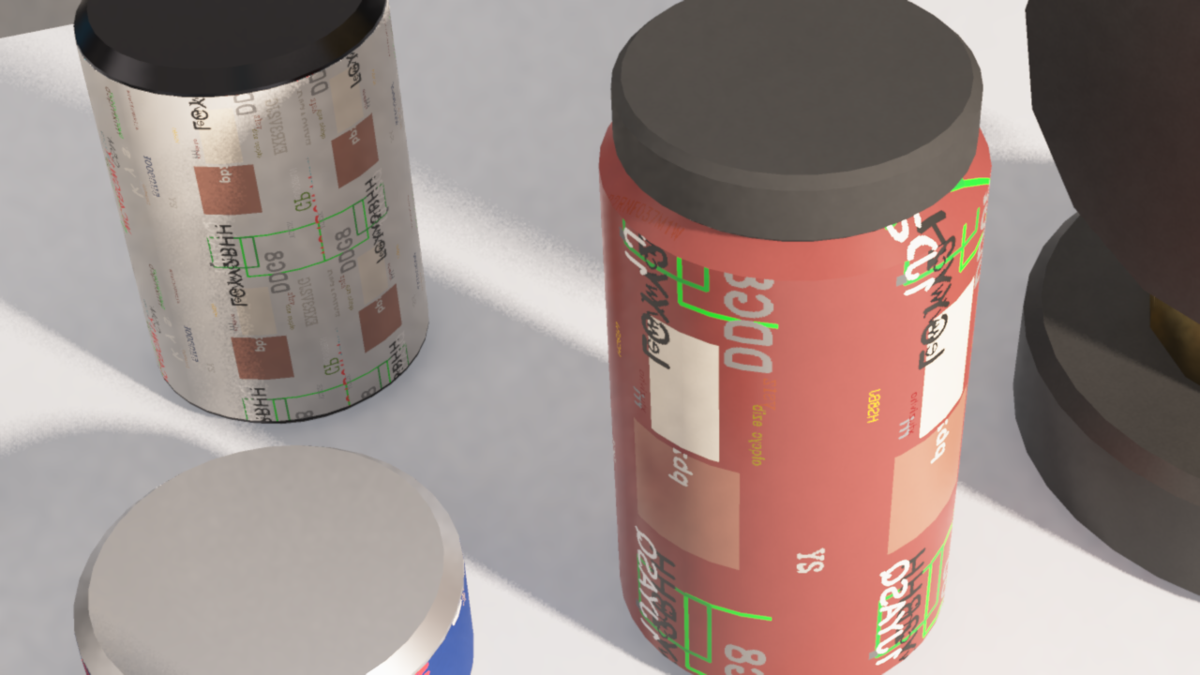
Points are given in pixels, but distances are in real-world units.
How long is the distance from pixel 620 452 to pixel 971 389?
131 mm

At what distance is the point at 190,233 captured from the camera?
1.559ft

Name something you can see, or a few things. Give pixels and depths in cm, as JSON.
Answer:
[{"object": "can", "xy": [262, 196], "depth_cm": 46.7}]

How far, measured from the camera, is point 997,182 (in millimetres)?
584

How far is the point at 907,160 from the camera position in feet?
1.162

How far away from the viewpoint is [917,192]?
1.177ft

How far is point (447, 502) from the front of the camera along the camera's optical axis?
0.496 metres

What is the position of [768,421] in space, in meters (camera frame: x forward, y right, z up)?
(0.384, 0.032, -0.016)

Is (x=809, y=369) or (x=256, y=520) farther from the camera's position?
(x=256, y=520)

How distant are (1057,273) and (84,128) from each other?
306 mm

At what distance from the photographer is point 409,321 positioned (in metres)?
0.521

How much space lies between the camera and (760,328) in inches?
14.54

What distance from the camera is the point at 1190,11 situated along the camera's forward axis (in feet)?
1.291

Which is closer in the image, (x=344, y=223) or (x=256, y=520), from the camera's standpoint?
(x=256, y=520)

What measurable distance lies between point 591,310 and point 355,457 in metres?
0.110

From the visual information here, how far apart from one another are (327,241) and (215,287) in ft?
0.098

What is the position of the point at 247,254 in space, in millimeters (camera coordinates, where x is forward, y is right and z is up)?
(477, -84, 20)

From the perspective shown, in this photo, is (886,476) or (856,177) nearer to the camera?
(856,177)
